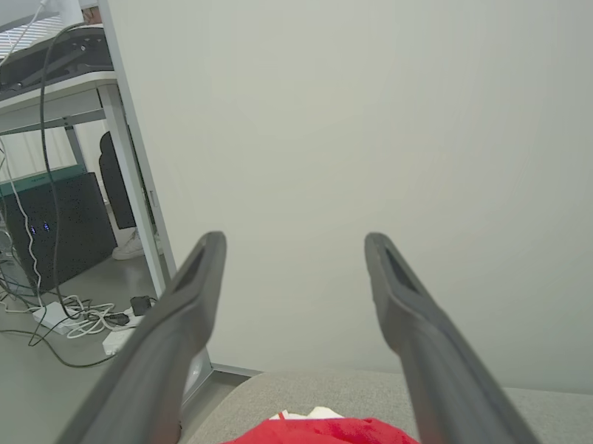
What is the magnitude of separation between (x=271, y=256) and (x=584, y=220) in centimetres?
49.0

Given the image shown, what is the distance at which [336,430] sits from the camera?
0.833ft

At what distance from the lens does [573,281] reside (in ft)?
1.609

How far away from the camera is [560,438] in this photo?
0.861 feet

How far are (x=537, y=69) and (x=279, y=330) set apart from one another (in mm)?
615

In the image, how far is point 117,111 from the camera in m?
0.912

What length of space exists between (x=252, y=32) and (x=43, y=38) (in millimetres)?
739

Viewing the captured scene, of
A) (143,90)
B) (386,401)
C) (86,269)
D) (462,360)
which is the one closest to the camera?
(462,360)

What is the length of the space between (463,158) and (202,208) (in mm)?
477

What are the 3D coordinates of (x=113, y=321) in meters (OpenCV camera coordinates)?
(-0.606, 0.332, 1.207)

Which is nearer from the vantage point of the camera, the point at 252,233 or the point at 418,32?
the point at 418,32

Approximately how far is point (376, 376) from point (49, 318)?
1.383m

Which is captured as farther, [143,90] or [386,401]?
[143,90]

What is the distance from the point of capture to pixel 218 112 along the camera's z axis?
62.6 centimetres

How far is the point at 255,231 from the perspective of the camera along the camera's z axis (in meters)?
0.684

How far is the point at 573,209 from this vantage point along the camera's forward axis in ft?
1.517

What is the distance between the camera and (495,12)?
0.425 m

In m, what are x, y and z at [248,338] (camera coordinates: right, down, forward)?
(-0.104, 0.255, 0.791)

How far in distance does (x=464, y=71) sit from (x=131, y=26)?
1.842 feet

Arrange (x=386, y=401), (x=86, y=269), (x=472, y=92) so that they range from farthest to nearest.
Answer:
(x=86, y=269)
(x=472, y=92)
(x=386, y=401)

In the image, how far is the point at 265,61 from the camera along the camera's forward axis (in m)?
0.562

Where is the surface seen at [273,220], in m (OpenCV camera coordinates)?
(-0.041, -0.002, 0.659)

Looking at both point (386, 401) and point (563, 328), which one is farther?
point (563, 328)
